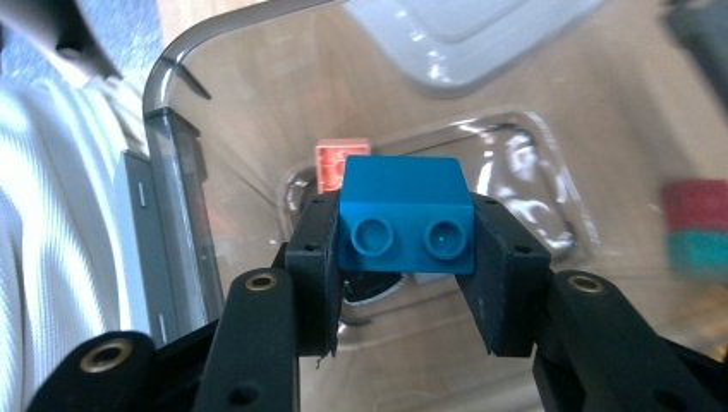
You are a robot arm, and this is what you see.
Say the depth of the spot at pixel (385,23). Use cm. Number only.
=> 29.1
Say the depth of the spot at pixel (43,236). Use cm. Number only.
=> 24.5
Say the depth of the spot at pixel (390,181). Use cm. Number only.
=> 11.2
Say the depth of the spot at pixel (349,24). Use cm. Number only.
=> 29.4
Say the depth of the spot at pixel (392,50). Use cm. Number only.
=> 28.5
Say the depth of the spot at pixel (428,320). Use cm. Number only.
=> 23.8
